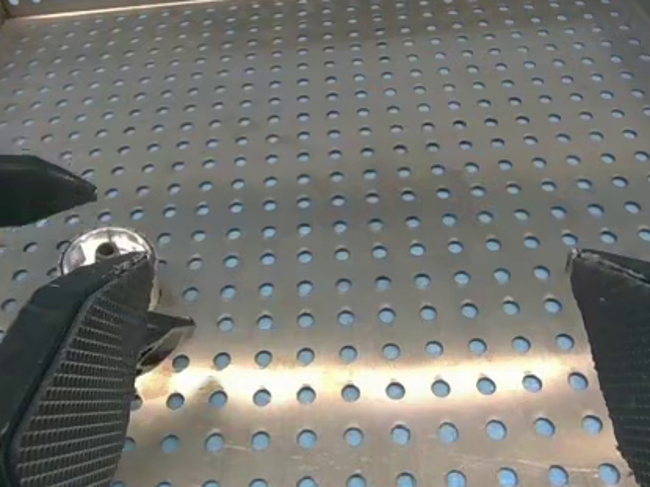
- Pixel (339, 133) vs pixel (231, 468): how much deeper into the scene is the first?
[a] 110 mm
[b] 53 mm
- a
- From pixel (231, 468), how far is pixel (339, 133)?
[a] 1292 mm
[b] 666 mm
[c] 343 mm
[d] 177 mm
- d
- Less than 1000 mm between the lens and pixel (65, 10)?
[a] No
[b] Yes
- b
- What distance is pixel (389, 160) from the camera at?
[a] 304 mm
[b] 566 mm
- a
- Tell me the distance from the viewpoint to pixel (254, 13).
[a] 101 mm
[b] 395 mm
[c] 51 mm
[d] 200 mm
- b
- What's the depth of pixel (182, 395) in this frame?
[a] 154 mm
[b] 229 mm
- b
